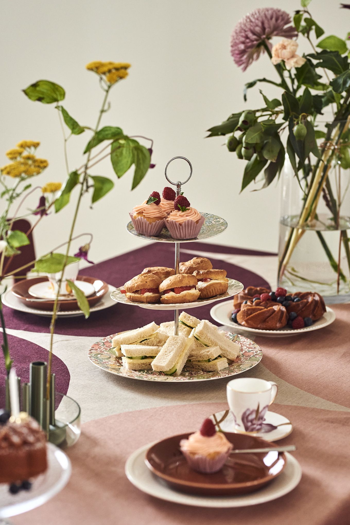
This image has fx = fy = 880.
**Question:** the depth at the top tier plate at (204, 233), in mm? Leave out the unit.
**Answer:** 1561

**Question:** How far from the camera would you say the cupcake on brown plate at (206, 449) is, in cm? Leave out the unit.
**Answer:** 117.9

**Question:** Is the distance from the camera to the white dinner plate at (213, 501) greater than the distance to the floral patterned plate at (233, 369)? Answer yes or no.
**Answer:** no

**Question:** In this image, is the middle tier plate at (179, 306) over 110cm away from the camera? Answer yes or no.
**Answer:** yes

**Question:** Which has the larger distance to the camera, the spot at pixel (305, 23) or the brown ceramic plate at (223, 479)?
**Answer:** spot at pixel (305, 23)

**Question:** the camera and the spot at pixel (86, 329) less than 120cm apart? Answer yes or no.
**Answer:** no

